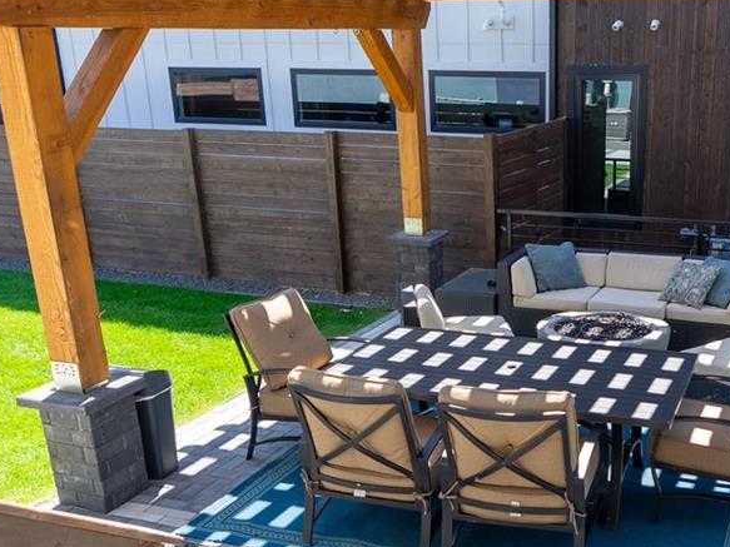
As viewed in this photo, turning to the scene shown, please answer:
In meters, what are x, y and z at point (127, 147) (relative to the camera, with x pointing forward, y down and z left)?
(10.72, -1.39, 2.56)

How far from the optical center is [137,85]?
43.1 feet

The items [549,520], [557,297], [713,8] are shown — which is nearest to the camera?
[549,520]

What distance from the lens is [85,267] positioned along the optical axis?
5.43 metres

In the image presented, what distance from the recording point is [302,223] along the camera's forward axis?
990cm

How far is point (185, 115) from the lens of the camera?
12903mm

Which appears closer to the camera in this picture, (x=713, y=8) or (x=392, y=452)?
(x=392, y=452)

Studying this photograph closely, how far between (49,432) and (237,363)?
2.37m

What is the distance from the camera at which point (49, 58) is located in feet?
17.2

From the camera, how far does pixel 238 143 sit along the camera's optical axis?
1006cm

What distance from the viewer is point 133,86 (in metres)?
13.2

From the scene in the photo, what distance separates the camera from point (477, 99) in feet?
35.3

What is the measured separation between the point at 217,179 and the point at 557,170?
3.85 metres

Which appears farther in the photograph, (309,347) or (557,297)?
(557,297)

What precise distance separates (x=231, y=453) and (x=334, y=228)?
3.91 m

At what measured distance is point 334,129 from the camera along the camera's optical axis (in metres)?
10.8

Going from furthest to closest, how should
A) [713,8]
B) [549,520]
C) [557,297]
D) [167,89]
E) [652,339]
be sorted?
1. [167,89]
2. [713,8]
3. [557,297]
4. [652,339]
5. [549,520]

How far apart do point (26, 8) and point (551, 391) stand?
11.3 ft

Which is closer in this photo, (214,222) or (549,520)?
(549,520)

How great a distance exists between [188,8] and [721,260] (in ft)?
15.5

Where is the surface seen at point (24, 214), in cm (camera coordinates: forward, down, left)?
(535, -30, 182)

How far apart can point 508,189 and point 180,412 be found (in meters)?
4.11

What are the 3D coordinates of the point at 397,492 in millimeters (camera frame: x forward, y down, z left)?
(4617, 1176, -192)
